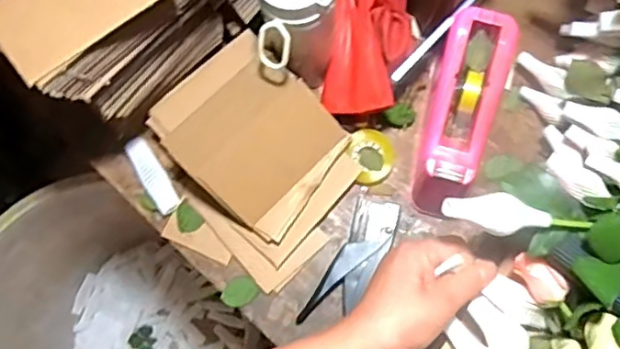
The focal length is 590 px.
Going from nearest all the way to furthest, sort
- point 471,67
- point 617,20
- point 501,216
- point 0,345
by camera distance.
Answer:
point 501,216 → point 617,20 → point 471,67 → point 0,345

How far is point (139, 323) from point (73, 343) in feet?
0.462

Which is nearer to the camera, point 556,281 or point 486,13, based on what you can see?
point 556,281

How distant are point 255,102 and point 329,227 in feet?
0.518

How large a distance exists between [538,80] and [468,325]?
30.6 centimetres

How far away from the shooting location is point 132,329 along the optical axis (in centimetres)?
139.9

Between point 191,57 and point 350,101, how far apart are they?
171 mm

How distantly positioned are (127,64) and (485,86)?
0.341 m

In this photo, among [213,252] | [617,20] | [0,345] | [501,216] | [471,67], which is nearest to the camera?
[501,216]

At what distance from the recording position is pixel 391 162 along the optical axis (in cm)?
64.8

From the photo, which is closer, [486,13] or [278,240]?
[486,13]

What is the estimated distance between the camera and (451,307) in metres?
0.428

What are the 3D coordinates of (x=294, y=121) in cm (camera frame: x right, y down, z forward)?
(-1.5, -5.5, 61.5)

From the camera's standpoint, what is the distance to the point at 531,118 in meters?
0.644

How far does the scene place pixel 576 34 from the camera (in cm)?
58.7

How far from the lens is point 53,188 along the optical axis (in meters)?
1.156

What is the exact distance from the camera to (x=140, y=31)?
0.528 m

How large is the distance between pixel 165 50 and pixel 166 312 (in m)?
0.944

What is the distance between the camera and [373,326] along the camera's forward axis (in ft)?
1.404

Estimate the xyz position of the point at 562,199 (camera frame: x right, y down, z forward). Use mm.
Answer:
(199, 20, 445)

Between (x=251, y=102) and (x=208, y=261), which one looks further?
(x=208, y=261)

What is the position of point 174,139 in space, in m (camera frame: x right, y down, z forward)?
(-0.131, -0.035, 0.604)

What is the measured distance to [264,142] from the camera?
61.4cm
